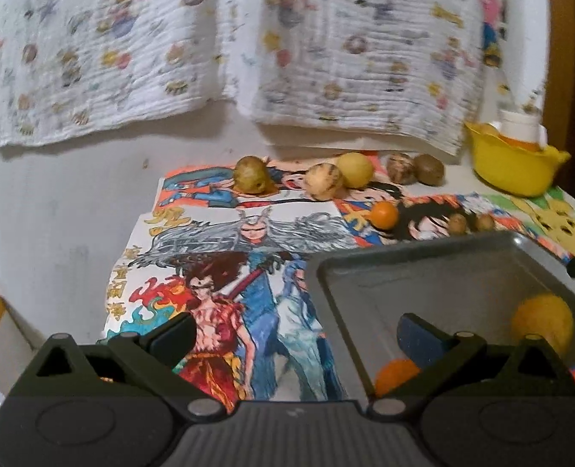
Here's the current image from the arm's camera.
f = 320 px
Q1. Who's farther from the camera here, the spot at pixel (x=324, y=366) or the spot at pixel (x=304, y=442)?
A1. The spot at pixel (x=324, y=366)

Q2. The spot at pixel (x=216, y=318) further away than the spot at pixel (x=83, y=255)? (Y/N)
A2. N

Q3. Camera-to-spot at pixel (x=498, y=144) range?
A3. 425 millimeters

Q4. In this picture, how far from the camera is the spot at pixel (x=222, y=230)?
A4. 355 millimeters

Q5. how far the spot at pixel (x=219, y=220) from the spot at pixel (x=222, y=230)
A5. 22 millimeters

